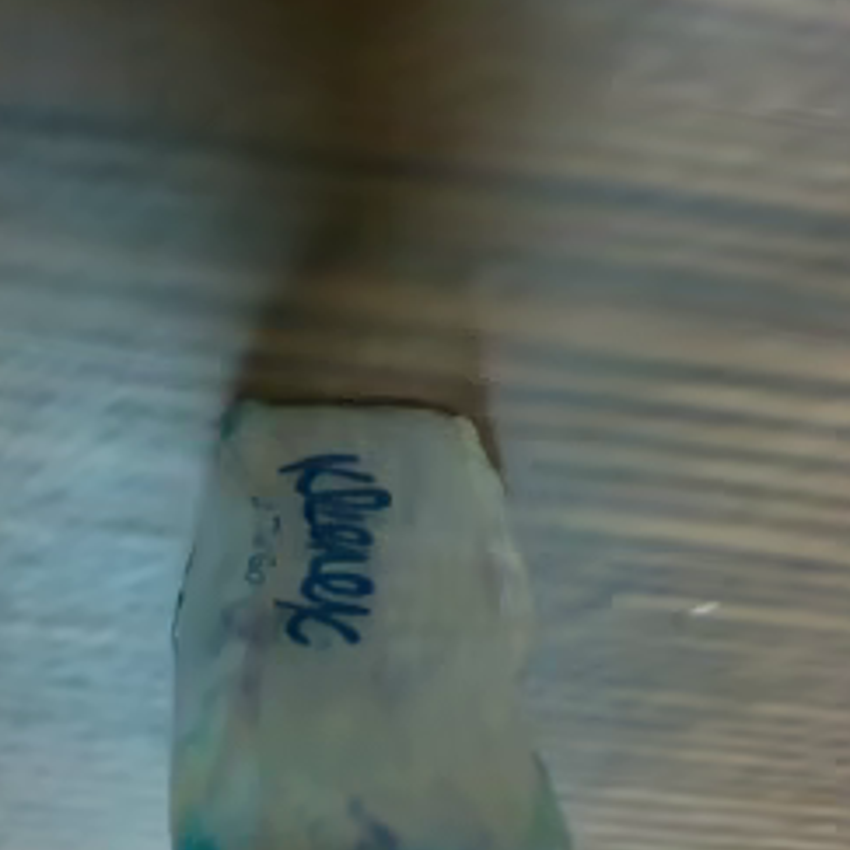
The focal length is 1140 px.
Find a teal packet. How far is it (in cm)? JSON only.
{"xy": [369, 827], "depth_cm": 7.0}
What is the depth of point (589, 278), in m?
0.10
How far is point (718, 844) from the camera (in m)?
0.14
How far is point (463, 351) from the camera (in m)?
0.10
